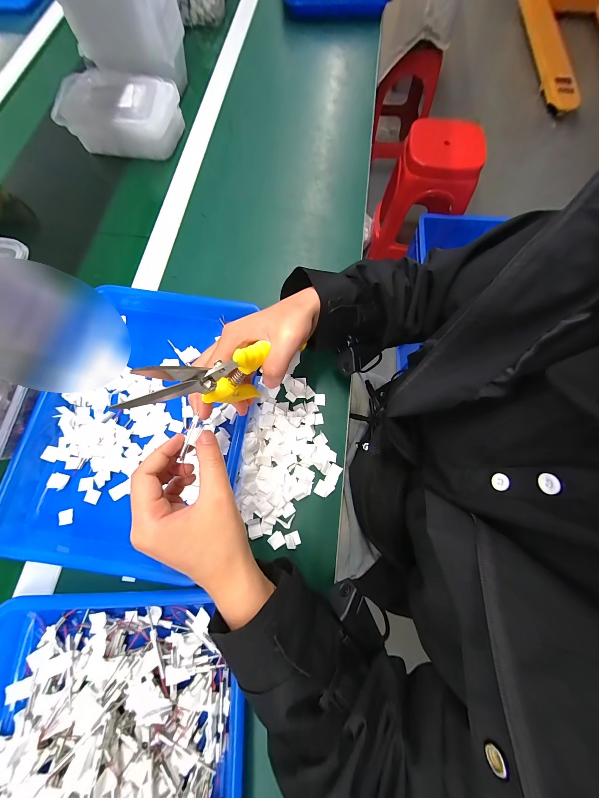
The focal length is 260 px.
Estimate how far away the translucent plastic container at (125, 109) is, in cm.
44.8
